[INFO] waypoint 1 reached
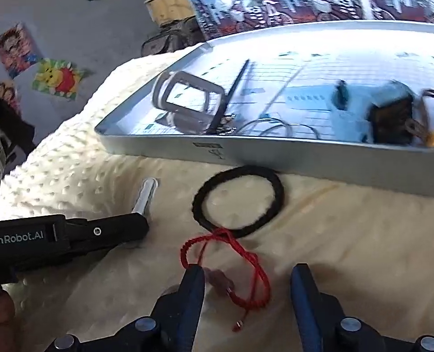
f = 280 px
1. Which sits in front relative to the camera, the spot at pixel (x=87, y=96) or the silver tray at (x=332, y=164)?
the silver tray at (x=332, y=164)
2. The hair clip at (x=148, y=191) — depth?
20.8 cm
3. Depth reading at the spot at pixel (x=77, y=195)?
24.5 cm
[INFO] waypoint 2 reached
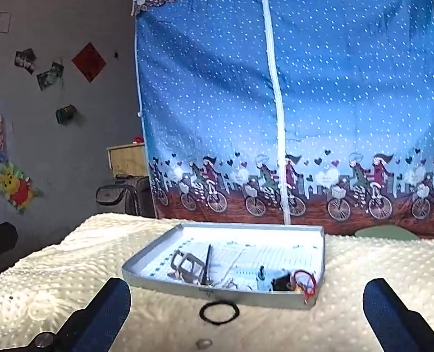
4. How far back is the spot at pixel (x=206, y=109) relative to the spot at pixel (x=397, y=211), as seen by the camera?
33.3 cm
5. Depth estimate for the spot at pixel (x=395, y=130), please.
88.6 cm
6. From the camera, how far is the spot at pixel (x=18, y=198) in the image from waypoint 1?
26.9 cm
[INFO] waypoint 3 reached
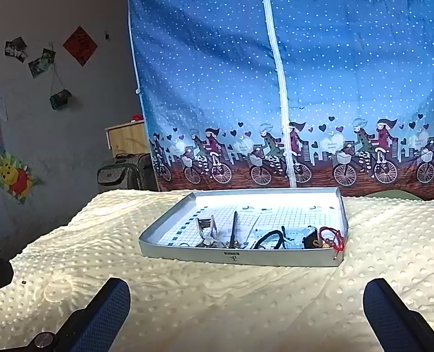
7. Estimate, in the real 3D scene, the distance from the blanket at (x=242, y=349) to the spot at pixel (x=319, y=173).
95.9 cm
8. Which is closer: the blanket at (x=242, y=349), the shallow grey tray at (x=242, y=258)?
the blanket
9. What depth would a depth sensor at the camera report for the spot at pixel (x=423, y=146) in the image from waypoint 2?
84.8 cm
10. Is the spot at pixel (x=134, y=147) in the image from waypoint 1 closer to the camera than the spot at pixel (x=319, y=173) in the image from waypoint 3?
yes
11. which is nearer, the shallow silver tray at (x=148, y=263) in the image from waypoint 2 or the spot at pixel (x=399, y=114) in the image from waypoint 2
the shallow silver tray at (x=148, y=263) in the image from waypoint 2
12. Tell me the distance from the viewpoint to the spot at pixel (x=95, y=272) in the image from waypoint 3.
40.1 cm
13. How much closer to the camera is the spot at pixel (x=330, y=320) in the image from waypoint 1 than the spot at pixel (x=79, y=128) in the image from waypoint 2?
233.1 cm
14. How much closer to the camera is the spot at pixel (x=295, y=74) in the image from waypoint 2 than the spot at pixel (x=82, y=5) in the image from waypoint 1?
70.1 cm
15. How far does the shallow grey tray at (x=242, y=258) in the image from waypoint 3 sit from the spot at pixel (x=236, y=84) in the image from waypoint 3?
92.9 cm
